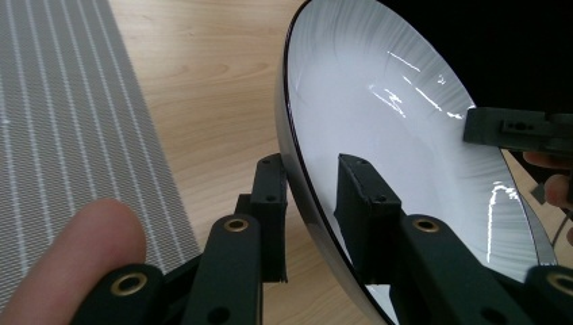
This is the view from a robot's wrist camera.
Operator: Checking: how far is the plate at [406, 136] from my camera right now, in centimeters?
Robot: approximately 18.1 centimeters
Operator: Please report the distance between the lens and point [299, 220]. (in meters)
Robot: approximately 0.241 meters
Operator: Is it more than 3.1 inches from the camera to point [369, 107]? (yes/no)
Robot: yes
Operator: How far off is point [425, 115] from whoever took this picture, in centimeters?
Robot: approximately 19.2 centimeters
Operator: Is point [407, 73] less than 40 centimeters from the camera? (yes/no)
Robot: yes
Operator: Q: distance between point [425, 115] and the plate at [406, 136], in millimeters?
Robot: approximately 24 millimeters
